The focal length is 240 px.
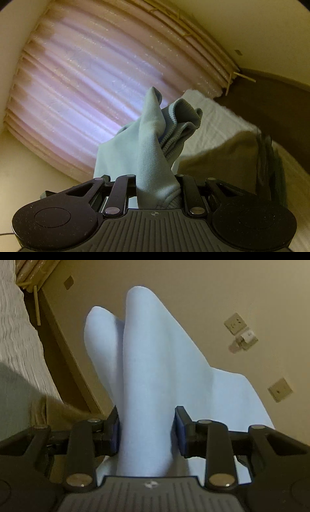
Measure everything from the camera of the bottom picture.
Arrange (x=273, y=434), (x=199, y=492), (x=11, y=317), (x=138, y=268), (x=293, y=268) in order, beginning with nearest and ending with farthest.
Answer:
(x=199, y=492) < (x=273, y=434) < (x=11, y=317) < (x=293, y=268) < (x=138, y=268)

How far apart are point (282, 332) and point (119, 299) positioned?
95.8cm

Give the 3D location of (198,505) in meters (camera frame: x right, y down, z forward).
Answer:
(0.011, 0.031, 0.057)

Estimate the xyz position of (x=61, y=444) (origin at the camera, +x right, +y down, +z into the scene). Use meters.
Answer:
(-0.037, 0.025, 0.091)

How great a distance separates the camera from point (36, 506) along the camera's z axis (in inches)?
2.02

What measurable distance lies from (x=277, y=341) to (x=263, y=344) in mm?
70

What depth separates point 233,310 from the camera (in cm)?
112.7

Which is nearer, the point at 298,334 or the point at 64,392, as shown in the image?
the point at 298,334

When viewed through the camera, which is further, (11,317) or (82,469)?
(11,317)

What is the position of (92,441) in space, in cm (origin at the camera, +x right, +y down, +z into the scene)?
(-2.3, 2.1, 8.7)

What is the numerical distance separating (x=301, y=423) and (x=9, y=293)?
53.65 inches

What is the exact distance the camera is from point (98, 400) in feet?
5.362

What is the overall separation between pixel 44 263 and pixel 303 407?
182.2 centimetres

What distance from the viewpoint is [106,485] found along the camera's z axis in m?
0.065

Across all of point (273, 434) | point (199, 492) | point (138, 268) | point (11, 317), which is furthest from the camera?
point (138, 268)

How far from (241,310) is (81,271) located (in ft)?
3.617

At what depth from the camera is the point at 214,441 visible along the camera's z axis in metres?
0.088

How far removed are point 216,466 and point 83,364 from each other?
1.659m

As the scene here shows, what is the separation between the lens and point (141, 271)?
51.22 inches

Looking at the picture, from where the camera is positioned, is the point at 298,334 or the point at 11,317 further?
the point at 298,334

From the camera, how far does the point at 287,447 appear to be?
0.080m

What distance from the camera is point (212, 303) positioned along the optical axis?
1.167 meters

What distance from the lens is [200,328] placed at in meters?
1.223
